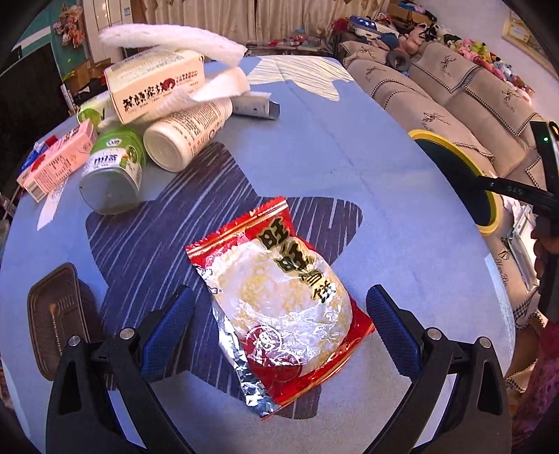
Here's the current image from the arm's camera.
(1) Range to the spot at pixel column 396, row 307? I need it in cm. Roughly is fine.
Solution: approx. 8 centimetres
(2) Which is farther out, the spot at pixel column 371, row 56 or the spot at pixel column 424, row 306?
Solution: the spot at pixel column 371, row 56
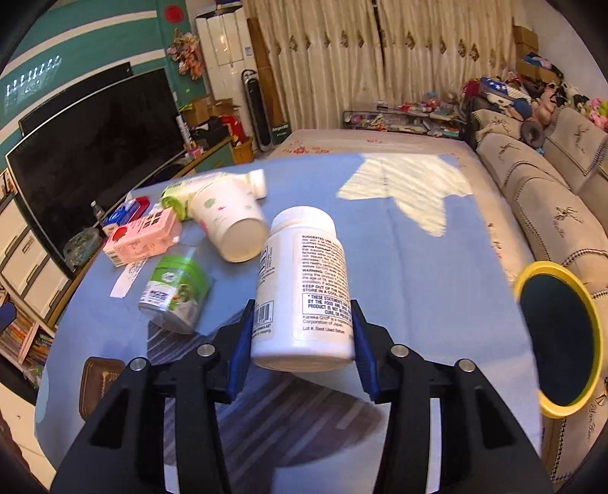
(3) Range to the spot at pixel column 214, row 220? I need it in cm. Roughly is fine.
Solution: approx. 22 centimetres
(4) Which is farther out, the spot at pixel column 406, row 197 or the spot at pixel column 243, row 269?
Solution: the spot at pixel column 406, row 197
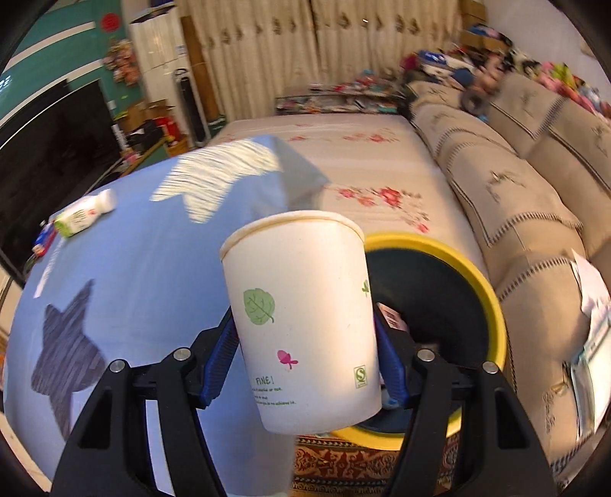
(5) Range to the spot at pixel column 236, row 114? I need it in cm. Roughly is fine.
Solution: approx. 243 centimetres
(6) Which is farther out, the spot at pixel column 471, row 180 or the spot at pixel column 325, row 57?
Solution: the spot at pixel column 325, row 57
